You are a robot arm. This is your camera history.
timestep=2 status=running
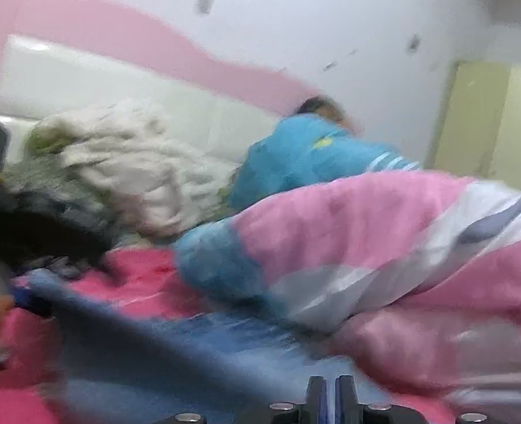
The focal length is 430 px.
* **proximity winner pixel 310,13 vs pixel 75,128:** pixel 75,128
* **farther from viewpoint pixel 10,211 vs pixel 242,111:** pixel 242,111
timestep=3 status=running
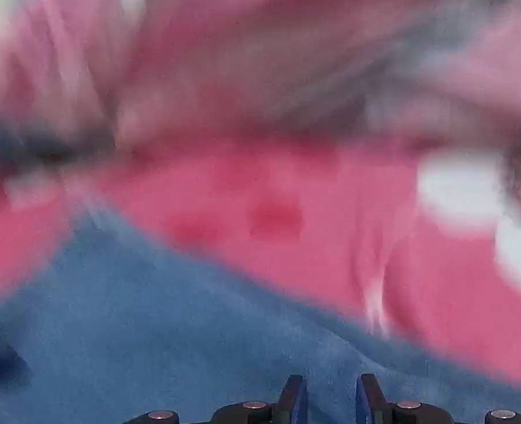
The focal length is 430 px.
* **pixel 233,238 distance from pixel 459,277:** 162 mm
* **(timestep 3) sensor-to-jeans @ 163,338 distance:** 204 mm
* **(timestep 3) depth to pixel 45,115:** 458 mm
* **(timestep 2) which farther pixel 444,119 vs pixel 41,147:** pixel 444,119
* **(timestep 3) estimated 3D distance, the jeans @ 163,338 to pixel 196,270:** 44 mm
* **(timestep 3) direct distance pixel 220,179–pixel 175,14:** 160 mm
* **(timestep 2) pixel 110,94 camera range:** 1023 mm
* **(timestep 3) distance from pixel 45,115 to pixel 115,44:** 142 mm
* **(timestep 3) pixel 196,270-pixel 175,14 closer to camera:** pixel 196,270
